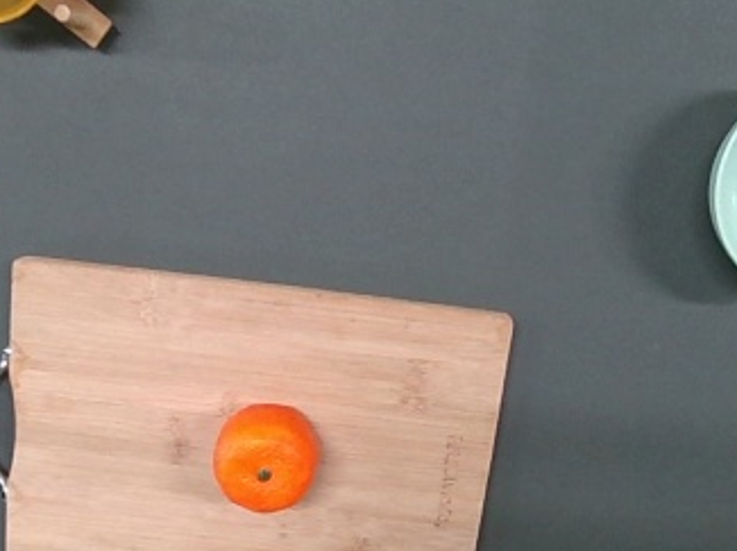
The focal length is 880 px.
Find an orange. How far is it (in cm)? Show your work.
Position in the image: (268, 450)
Edges: (266, 404), (266, 511)
Span in pixels = 511 - 404 = 107 px
Real span: about 6.8 cm
Distance = focal length * real span / span in pixels = 880 * 6.8 / 107 = 55.9 cm
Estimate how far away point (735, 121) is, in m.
0.554
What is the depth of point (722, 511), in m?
0.615
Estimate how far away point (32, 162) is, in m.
0.571
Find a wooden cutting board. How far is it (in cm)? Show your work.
Position in the image: (132, 361)
Edges: (16, 422), (487, 476)
Span in pixels = sqrt((487 - 16)^2 + (476 - 422)^2) = 474 px
Real span: about 32.4 cm
Distance = focal length * real span / span in pixels = 880 * 32.4 / 474 = 60.2 cm
